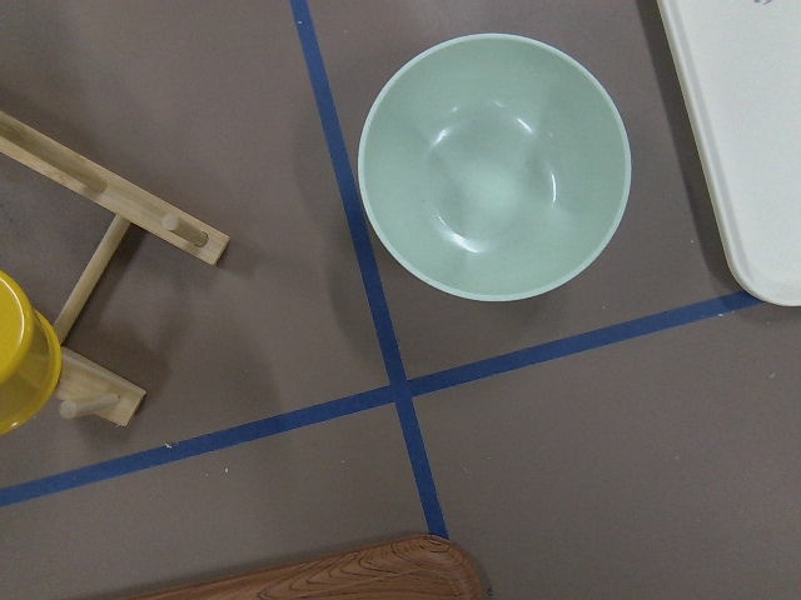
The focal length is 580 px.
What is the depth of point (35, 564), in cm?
33.1
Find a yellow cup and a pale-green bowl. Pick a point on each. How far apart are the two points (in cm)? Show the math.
Yellow cup: at (29, 343), depth: about 25.0 cm
Pale-green bowl: at (496, 156), depth: about 32.9 cm
Offset across the image: about 23.7 cm
Depth offset = 32.9 - 25.0 = 7.9 cm
Total distance = sqrt(offset across the image^2 + depth offset^2) = sqrt(23.7^2 + 7.9^2) = 25.0 cm
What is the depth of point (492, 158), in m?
0.329
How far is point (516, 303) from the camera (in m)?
0.338
